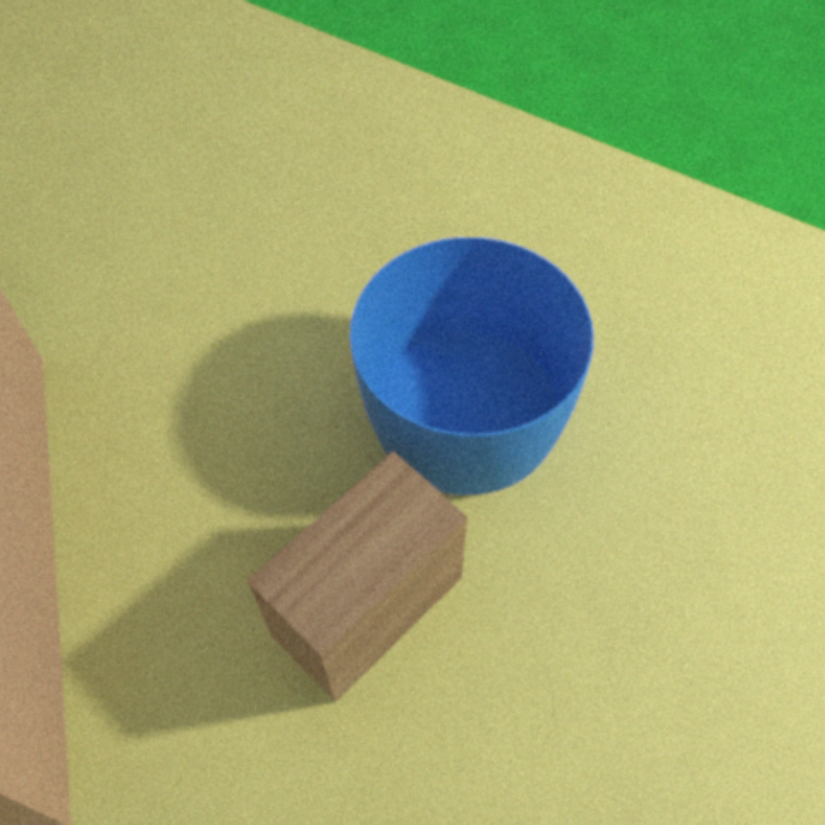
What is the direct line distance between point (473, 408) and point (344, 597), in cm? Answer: 16.4
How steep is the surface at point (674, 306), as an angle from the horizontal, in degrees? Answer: 0
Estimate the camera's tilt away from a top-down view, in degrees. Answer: 31
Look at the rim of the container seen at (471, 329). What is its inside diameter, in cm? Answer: 11.7
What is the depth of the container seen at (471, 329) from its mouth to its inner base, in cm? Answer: 7.4
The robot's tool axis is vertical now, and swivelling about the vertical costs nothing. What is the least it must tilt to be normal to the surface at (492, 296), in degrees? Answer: 84
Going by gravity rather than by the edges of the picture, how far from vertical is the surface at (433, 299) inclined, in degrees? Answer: 7
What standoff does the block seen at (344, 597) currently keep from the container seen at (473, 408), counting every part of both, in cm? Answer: 1.6
